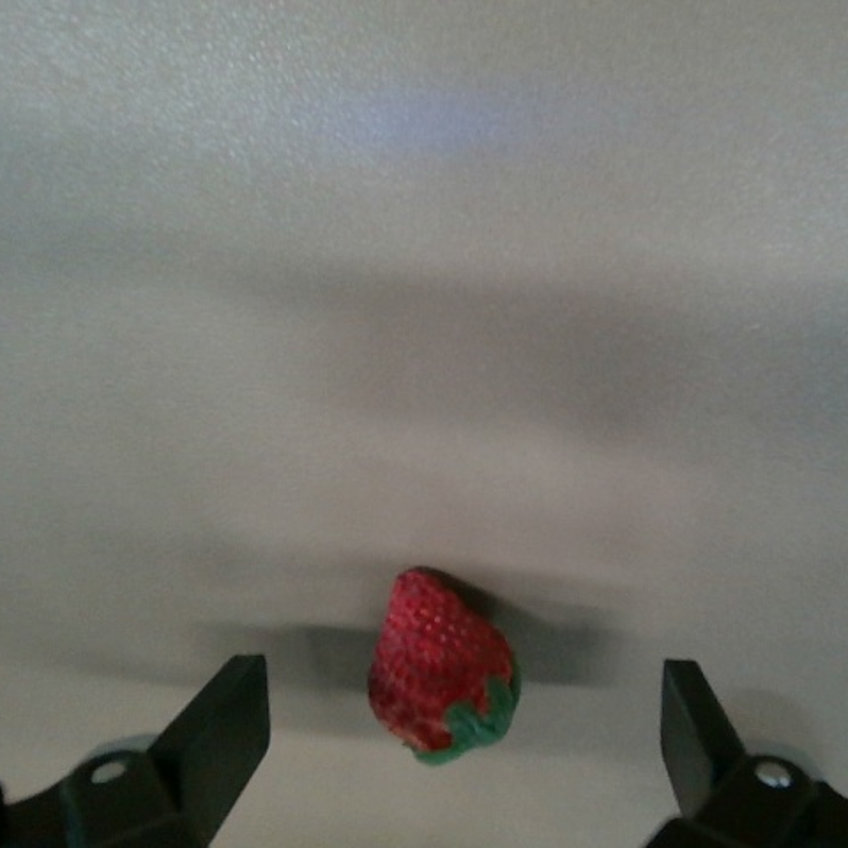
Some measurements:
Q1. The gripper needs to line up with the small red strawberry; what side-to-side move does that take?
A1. left: 0.004 meters

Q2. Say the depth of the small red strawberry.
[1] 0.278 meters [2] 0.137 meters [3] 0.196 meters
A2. 2

